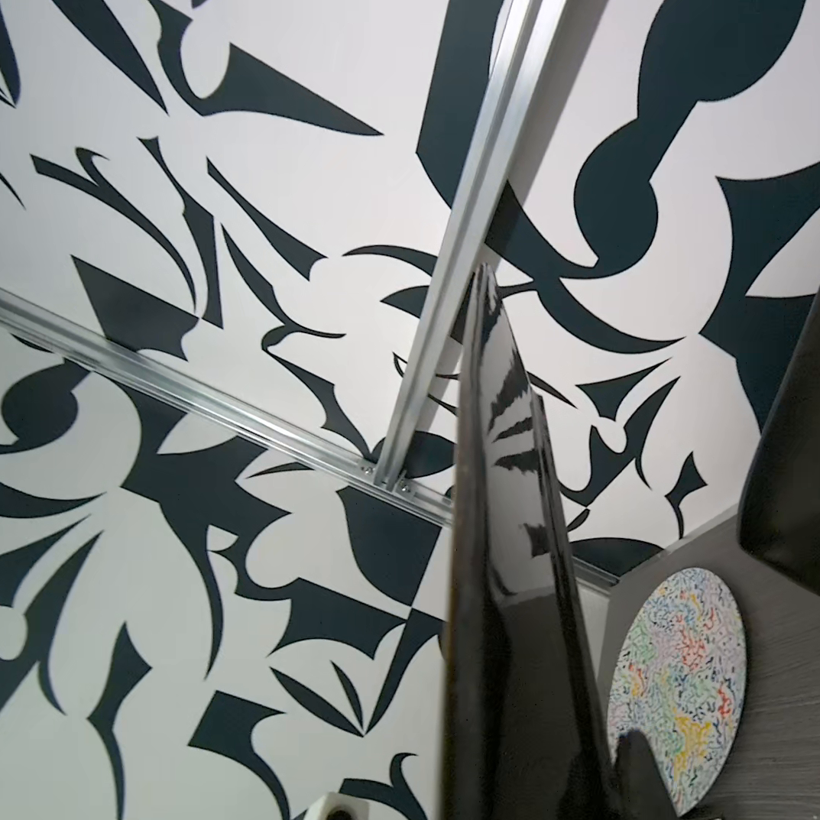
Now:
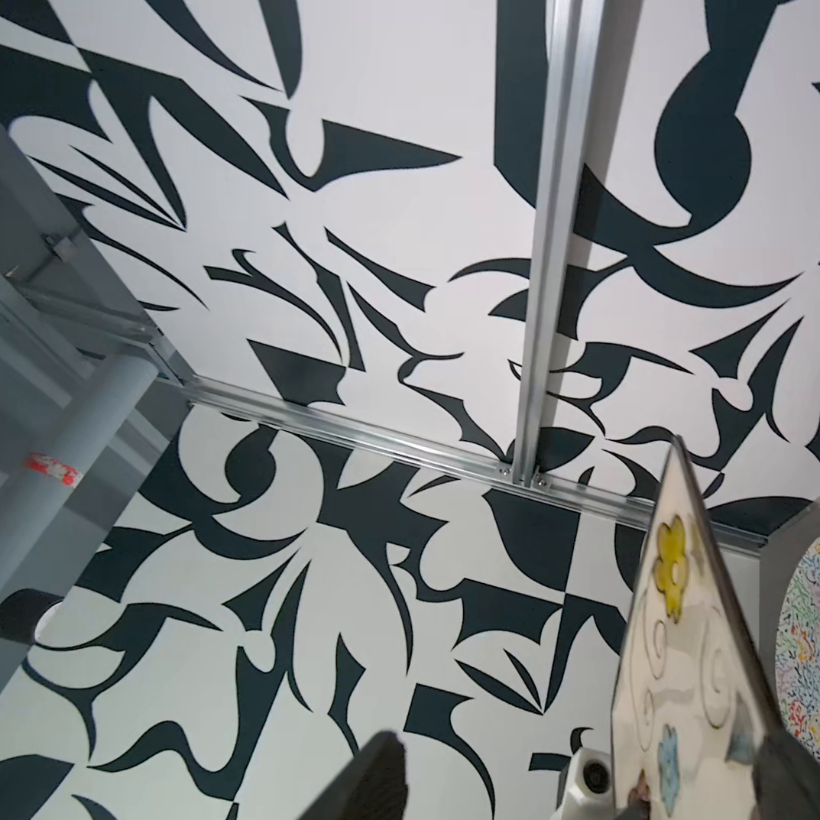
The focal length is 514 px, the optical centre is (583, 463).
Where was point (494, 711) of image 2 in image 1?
[306, 729]
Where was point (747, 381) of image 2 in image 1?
[623, 425]
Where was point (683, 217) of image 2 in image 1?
[590, 258]
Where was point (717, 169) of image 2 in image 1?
[627, 224]
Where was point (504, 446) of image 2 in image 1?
[371, 443]
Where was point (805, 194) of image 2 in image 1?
[697, 269]
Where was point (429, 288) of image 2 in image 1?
[318, 257]
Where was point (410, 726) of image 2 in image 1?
[198, 740]
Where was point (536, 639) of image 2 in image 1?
[370, 653]
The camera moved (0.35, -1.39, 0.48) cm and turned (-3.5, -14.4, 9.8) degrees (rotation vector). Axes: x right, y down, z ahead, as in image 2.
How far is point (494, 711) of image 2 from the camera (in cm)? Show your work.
Same point in image 1: (306, 729)
Lens distortion: small, but non-square pixels can throw off triangulation
Depth by eye ≈ 70.0 cm
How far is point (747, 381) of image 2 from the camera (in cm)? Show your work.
Same point in image 1: (623, 425)
Lens distortion: small
Without the rotation = (623, 425) rotated by (3.5, 14.4, -9.8) degrees = (748, 372)
Shift in y = 372 − 381 = -9 px, too small to triangulate
Depth by eye ≈ 57.4 cm
